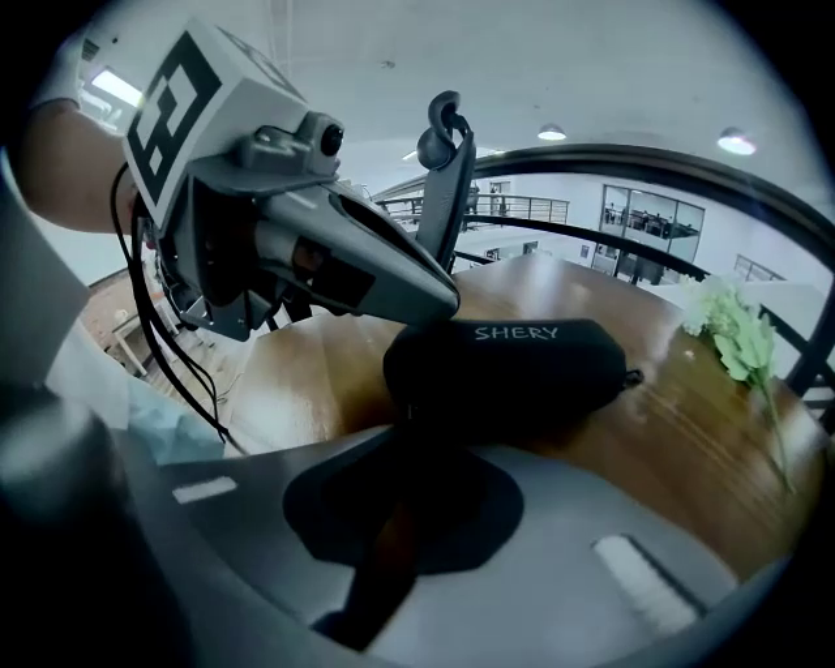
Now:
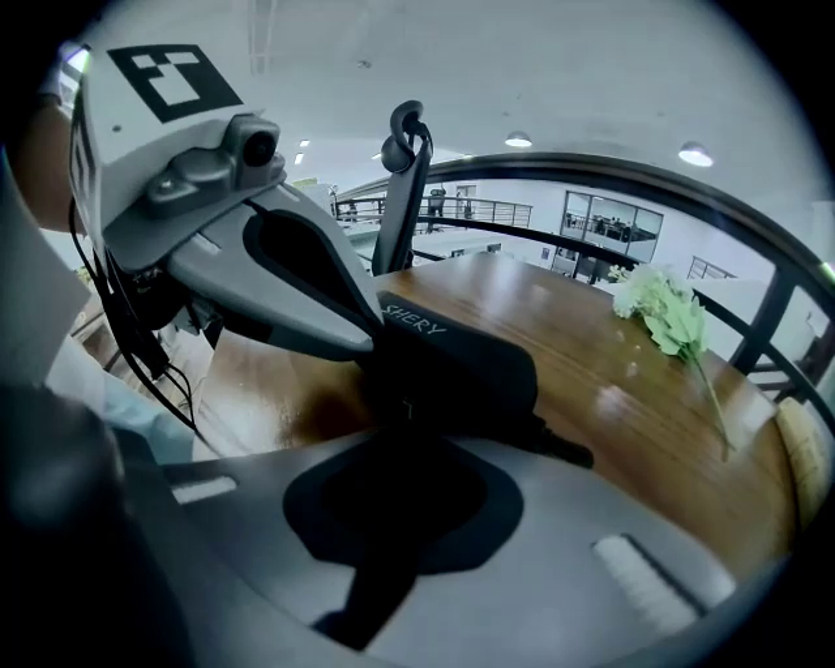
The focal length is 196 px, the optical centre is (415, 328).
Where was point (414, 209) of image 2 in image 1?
[461, 203]
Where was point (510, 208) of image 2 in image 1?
[547, 203]
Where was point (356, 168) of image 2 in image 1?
[383, 172]
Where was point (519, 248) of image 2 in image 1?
[558, 246]
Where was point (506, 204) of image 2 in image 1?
[542, 199]
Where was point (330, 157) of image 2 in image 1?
[361, 159]
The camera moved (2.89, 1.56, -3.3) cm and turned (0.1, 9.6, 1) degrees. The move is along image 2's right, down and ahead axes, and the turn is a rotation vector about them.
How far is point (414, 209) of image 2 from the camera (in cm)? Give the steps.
Match in image 1: (461, 203)
Lens distortion: too large to triangulate
Depth by eye ≈ 39.4 cm
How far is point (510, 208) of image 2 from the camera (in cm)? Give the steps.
Match in image 1: (547, 203)
Lens distortion: too large to triangulate
Depth by eye ≈ 472.6 cm
